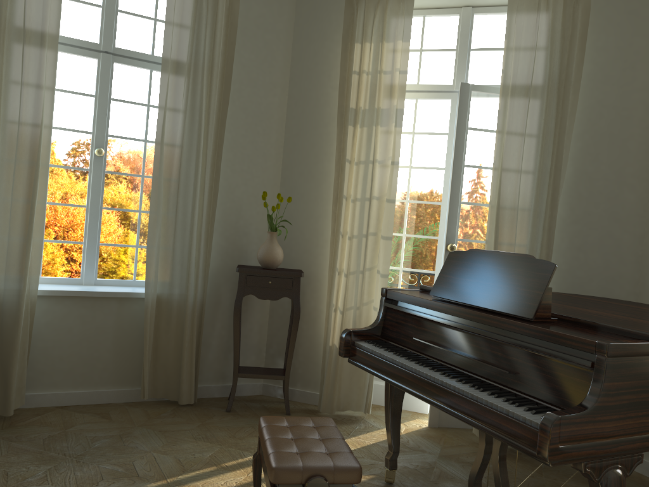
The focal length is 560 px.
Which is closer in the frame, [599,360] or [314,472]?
[599,360]

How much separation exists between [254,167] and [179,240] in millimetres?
902

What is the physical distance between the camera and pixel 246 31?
182 inches

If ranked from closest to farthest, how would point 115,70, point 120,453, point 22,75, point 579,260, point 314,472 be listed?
point 314,472 → point 120,453 → point 22,75 → point 579,260 → point 115,70

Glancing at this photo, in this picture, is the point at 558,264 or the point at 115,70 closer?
the point at 558,264

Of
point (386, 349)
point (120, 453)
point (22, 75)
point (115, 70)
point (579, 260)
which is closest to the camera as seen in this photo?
point (386, 349)

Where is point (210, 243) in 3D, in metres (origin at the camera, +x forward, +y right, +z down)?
(4.41, -0.89, 0.00)

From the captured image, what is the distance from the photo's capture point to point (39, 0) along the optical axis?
12.4 ft

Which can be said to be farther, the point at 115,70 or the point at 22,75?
the point at 115,70

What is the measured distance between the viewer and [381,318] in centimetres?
328

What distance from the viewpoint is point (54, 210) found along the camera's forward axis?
4.35 meters

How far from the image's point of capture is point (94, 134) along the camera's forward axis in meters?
4.42

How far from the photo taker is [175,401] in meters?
4.47

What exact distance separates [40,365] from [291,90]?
9.56ft

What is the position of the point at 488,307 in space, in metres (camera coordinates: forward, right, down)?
(2.62, 0.76, 0.30)

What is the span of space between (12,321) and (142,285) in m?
1.09

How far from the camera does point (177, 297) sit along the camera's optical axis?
14.2ft

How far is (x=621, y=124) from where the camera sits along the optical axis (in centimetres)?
400

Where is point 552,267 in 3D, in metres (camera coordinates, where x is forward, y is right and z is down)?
(2.43, 0.99, 0.11)

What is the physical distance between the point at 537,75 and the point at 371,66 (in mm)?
1229

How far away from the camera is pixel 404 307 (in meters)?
3.19

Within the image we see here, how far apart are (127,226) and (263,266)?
3.89ft

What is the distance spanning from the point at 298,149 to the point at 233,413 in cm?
220
